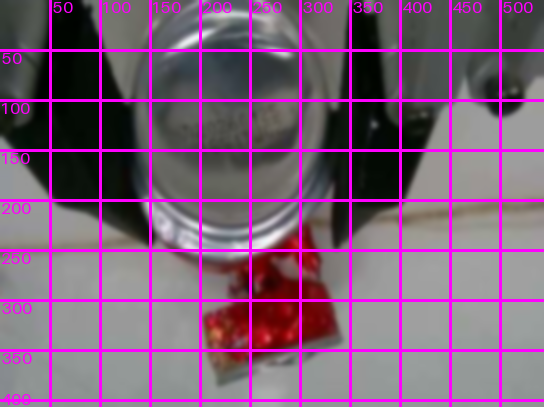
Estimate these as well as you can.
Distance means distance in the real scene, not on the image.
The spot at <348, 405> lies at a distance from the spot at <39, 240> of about 235 millimetres.
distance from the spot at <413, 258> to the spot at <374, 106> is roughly 146 millimetres
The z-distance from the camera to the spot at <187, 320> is 255 millimetres.
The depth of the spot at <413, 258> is 225 millimetres.
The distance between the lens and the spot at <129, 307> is 247 millimetres.
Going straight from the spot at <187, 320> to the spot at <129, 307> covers 34 millimetres.
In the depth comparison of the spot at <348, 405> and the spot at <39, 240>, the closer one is the spot at <39, 240>.
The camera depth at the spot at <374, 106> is 95 millimetres.
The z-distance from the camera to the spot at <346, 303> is 248 millimetres.
